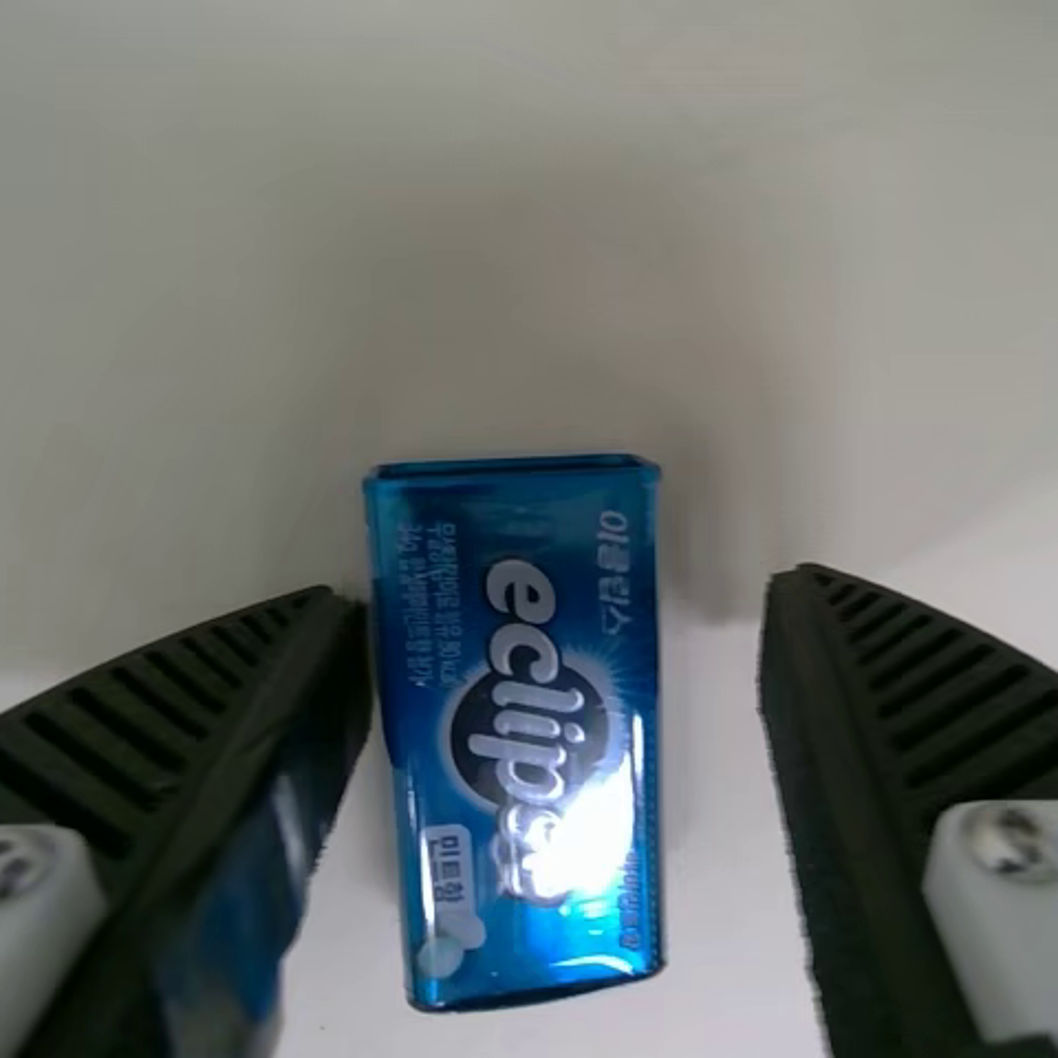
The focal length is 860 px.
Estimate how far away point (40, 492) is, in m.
0.10
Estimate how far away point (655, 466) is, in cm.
11.1
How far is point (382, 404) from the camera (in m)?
0.11
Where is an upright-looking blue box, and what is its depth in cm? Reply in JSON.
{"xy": [514, 563], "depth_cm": 10.6}
